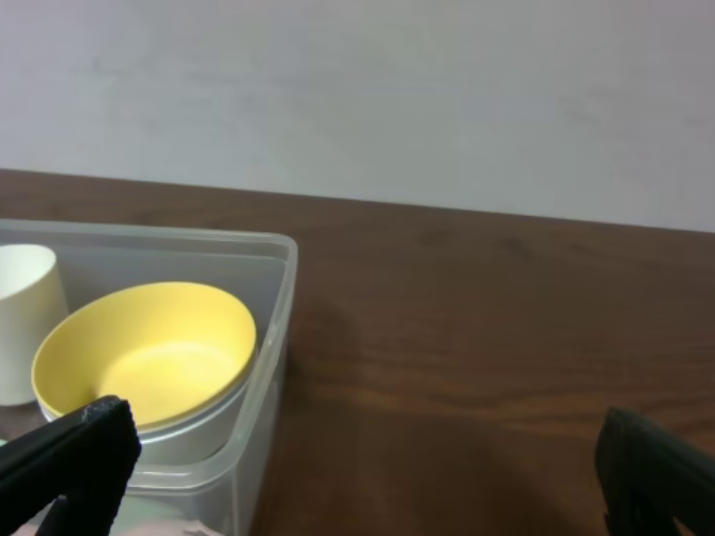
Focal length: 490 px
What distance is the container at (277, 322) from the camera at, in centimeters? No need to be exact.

25

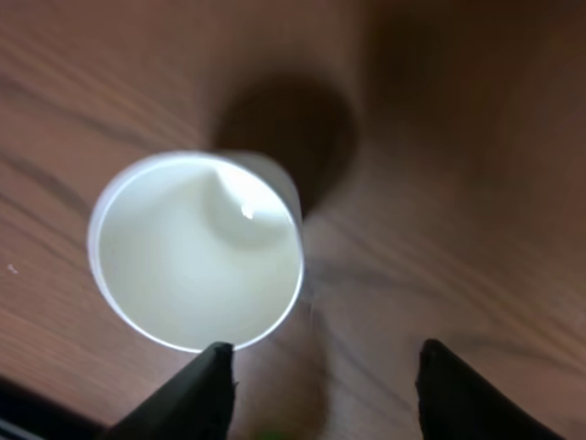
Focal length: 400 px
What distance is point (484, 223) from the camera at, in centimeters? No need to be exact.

21

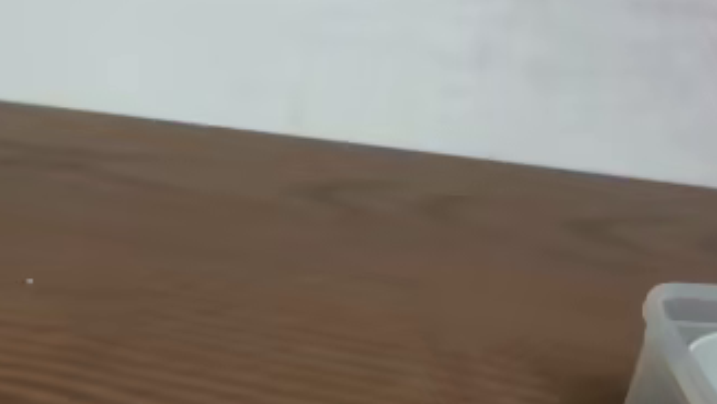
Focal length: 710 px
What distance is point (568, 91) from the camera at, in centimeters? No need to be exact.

58

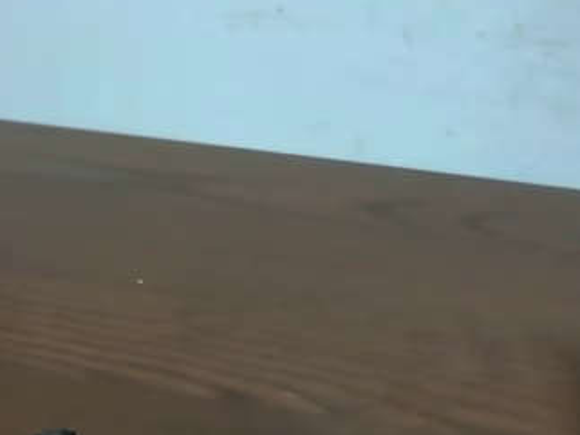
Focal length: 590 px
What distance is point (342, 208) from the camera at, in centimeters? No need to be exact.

52

